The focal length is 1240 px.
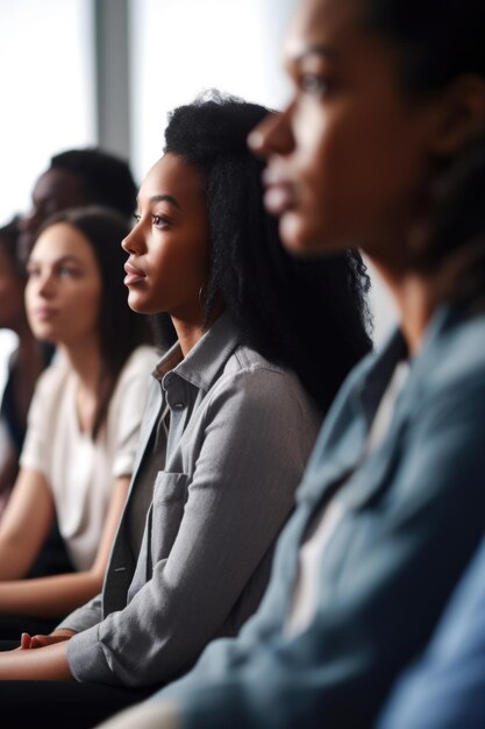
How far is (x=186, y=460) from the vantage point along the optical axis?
1.54 m

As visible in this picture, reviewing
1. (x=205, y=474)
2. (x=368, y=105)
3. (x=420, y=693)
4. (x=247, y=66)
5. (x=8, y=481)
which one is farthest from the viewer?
(x=247, y=66)

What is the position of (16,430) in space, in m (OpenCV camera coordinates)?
(-0.53, 0.15, 2.90)

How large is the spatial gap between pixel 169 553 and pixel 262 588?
14cm

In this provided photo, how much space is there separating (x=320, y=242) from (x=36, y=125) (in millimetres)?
3413

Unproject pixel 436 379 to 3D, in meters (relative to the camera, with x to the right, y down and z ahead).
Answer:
(0.13, 0.01, 0.85)

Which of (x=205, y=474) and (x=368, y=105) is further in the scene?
(x=205, y=474)

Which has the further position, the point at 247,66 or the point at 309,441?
the point at 247,66

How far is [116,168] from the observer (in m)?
3.10

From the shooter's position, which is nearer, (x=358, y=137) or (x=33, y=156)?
(x=358, y=137)

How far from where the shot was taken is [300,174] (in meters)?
0.94

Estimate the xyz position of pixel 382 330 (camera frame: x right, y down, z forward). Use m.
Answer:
(0.35, -0.09, 3.10)

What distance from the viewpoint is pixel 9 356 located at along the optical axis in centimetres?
311

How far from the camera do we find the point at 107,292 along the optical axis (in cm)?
259

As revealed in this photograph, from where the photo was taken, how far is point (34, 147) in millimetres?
4199

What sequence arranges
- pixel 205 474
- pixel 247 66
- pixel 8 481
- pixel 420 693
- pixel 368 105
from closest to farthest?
pixel 420 693, pixel 368 105, pixel 205 474, pixel 8 481, pixel 247 66

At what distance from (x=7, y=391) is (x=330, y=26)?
2.18 meters

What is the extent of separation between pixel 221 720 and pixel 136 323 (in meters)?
1.77

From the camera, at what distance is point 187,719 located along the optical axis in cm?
85

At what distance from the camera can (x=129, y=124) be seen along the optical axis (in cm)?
439

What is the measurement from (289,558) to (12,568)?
161 cm

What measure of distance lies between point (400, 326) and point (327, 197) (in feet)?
0.47

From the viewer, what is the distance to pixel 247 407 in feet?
4.84
